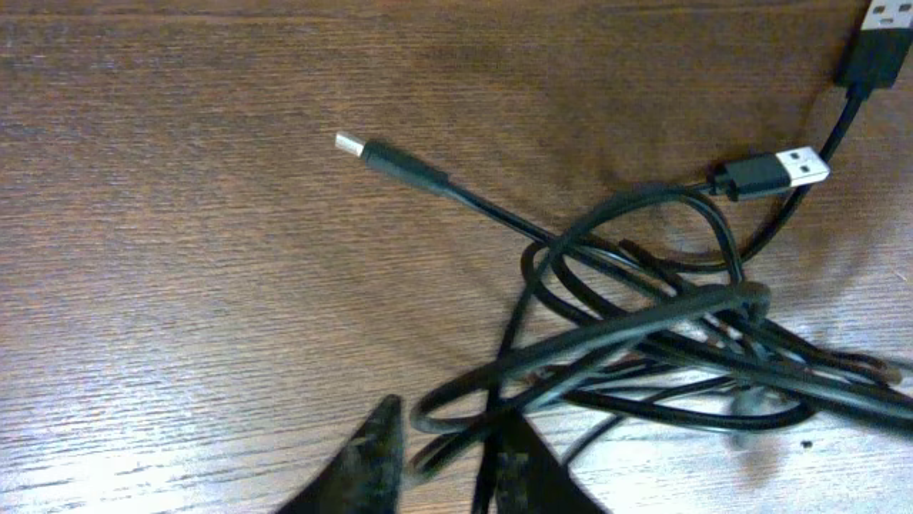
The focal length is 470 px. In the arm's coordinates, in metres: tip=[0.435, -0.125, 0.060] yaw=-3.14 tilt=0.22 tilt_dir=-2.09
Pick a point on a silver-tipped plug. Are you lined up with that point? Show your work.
Silver-tipped plug: at (350, 143)
Where the gripper would land: (432, 303)
Gap right in the picture ≈ -0.026 m
Gap up in the picture ≈ 0.053 m
Picture right, in the arm's axes = (cos(yaw), sin(yaw)) = (cos(-3.14), sin(-3.14)) = (-1.000, -0.002)
Picture up, in the arm's axes = (-sin(yaw), cos(yaw)) = (0.002, -1.000)
Move = gap right * picture right + gap up * picture up = -0.026 * (-1.000, -0.002) + 0.053 * (0.002, -1.000) = (0.026, -0.053) m
New position = tip + move = (0.435, -0.125) + (0.026, -0.053) = (0.461, -0.178) m
Distance to move = sqrt(0.026^2 + (-0.053)^2) = 0.059 m
Lined up (within 0.02 m)? 0.059 >= 0.02, so no
